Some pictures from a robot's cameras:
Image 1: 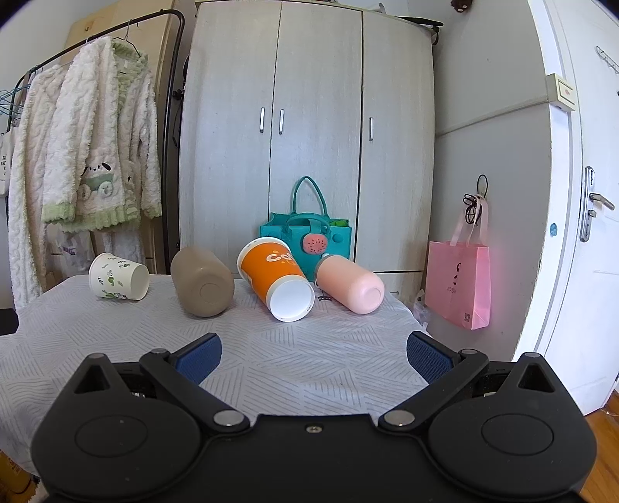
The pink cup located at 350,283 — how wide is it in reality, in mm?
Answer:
57
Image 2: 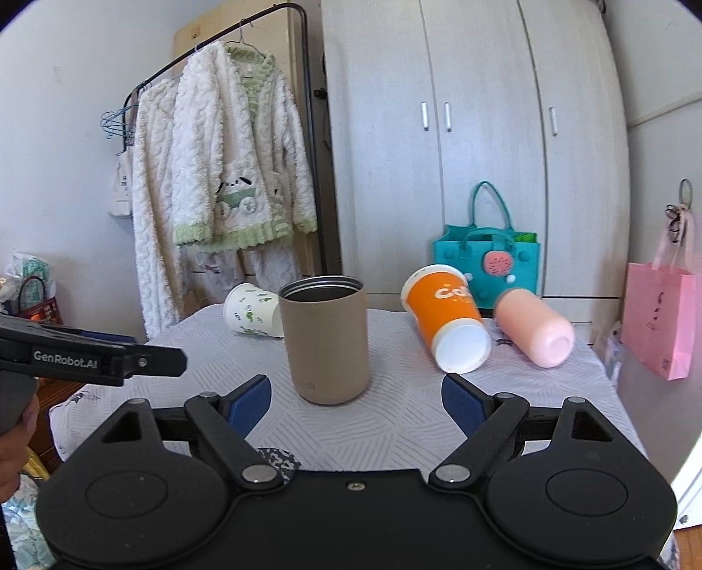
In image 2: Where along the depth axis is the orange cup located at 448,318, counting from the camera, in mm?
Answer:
317
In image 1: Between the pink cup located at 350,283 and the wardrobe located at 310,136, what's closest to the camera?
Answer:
pink cup
